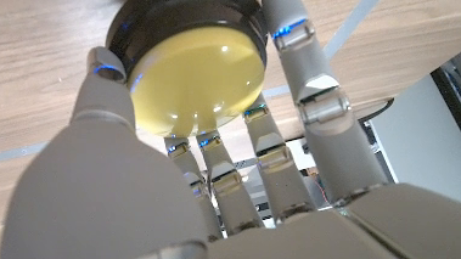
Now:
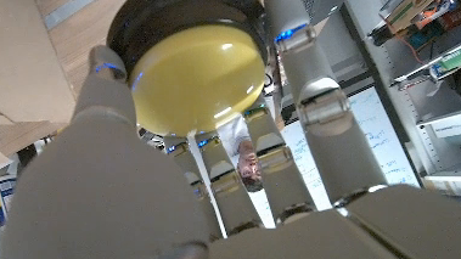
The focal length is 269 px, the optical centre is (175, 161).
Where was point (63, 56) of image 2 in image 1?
out of view
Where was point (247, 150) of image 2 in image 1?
hidden
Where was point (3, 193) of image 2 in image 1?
out of view
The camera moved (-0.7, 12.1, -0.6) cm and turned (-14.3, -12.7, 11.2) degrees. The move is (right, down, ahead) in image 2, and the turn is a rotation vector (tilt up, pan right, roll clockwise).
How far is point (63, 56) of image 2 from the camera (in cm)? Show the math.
Same point in image 1: out of view, so can't triangulate
Estimated depth ≈ 39.3 cm
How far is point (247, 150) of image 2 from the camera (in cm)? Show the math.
Same point in image 1: hidden, so can't triangulate
Estimated depth ≈ 170.8 cm
